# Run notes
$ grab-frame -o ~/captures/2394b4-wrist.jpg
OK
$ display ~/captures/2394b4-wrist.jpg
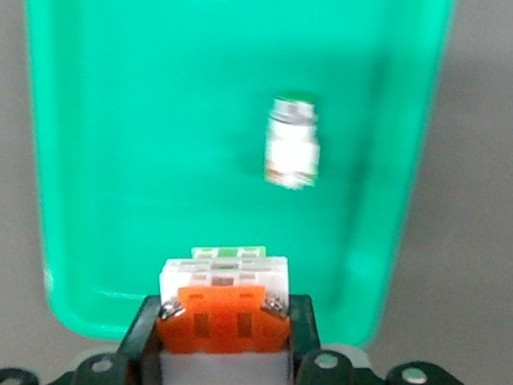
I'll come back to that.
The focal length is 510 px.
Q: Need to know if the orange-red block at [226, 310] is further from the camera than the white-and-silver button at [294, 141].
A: no
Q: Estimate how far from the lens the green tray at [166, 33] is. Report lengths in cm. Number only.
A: 33.8
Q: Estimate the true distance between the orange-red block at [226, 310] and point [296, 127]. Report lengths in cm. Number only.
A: 21.5
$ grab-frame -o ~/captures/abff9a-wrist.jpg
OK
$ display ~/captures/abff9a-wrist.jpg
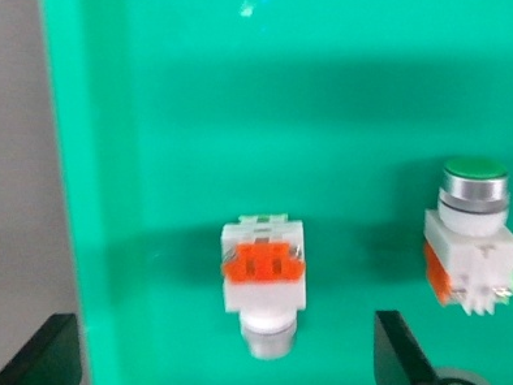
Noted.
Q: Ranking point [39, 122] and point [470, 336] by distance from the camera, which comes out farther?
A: point [470, 336]
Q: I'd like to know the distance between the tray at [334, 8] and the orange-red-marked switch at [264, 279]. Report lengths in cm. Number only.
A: 12.1
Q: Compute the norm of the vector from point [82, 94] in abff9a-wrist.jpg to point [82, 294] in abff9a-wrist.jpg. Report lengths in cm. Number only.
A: 9.4
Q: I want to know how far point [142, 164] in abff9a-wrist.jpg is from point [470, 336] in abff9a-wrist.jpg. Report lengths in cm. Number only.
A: 19.1
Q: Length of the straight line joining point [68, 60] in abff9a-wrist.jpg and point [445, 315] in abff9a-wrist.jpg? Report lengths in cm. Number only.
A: 21.9
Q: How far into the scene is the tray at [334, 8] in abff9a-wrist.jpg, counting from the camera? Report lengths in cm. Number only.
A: 20.7
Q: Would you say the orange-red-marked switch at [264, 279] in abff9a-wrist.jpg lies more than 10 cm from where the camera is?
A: yes
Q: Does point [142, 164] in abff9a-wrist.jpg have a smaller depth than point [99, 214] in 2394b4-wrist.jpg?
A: yes
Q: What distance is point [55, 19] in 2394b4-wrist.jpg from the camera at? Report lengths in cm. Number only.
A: 31.4
